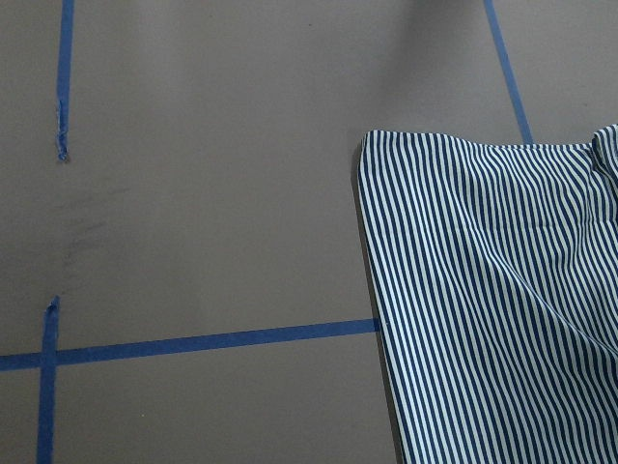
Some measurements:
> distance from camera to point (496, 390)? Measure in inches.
13.2 in
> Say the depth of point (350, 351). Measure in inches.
13.0 in
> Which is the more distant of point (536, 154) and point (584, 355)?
point (536, 154)
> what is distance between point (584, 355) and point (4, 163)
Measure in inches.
18.4 in
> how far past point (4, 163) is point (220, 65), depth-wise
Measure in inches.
2.0 in
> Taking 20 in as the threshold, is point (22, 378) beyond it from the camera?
nope
